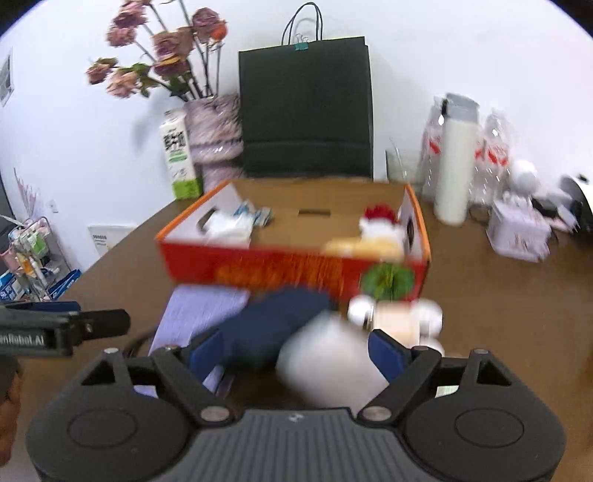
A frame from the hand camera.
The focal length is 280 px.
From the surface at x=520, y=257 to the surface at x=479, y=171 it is 8.2 inches.
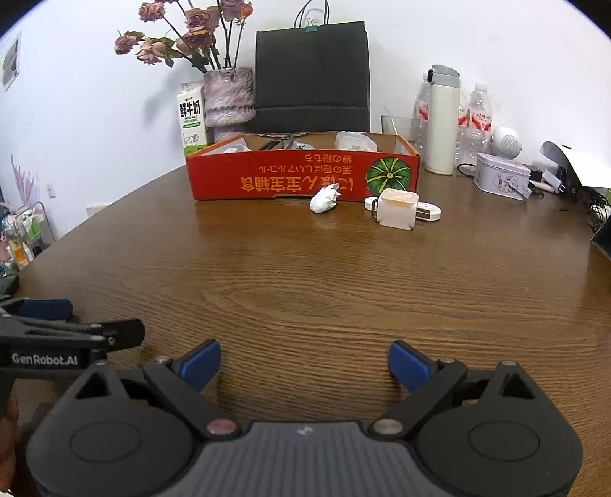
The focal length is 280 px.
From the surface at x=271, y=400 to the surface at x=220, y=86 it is 25.7 inches.
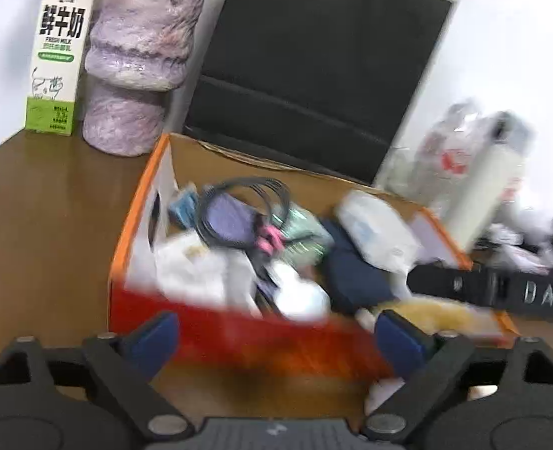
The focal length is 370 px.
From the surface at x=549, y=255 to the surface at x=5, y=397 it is 33.8 inches.
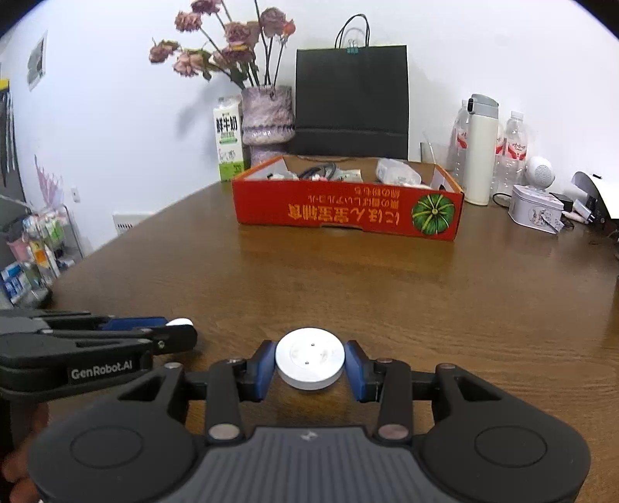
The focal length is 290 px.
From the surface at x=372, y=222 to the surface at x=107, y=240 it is 56.0 inches.
